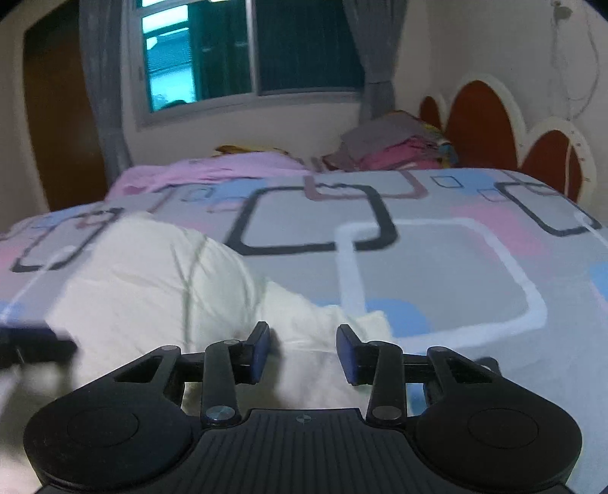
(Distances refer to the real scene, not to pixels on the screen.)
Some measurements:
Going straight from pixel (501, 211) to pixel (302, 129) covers 1601 mm.
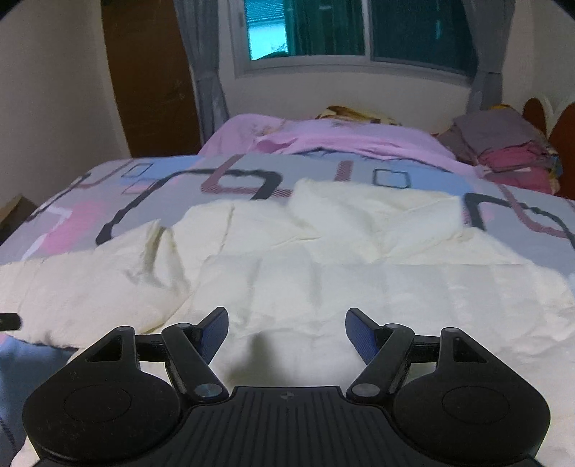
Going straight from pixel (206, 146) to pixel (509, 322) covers 1185 mm.
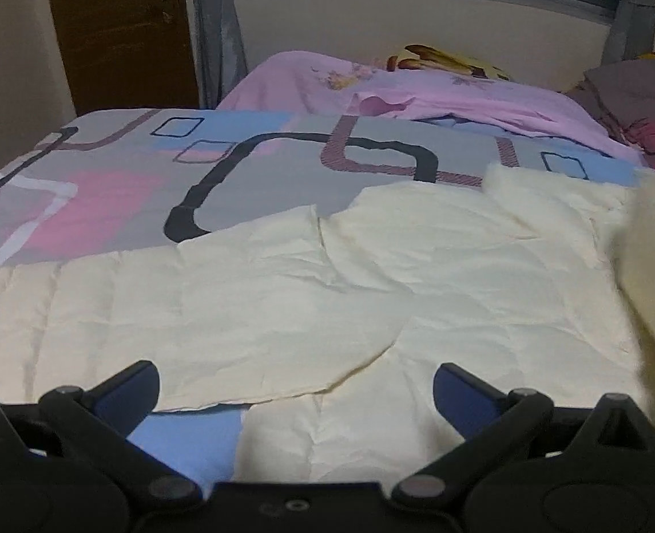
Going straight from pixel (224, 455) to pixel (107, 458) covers 183 mm.
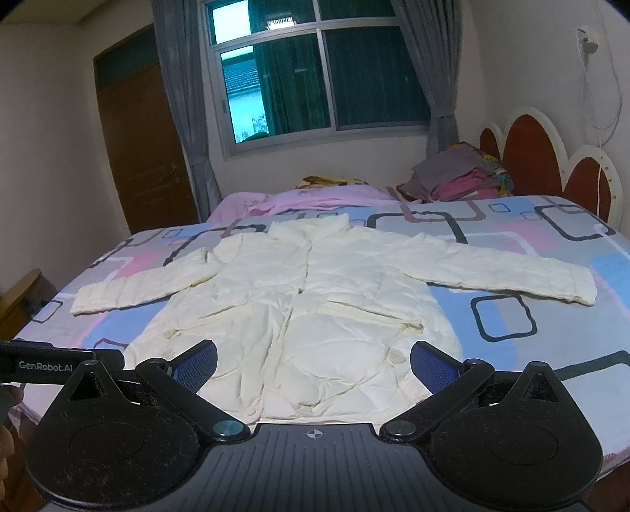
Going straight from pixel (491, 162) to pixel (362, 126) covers 999 mm.
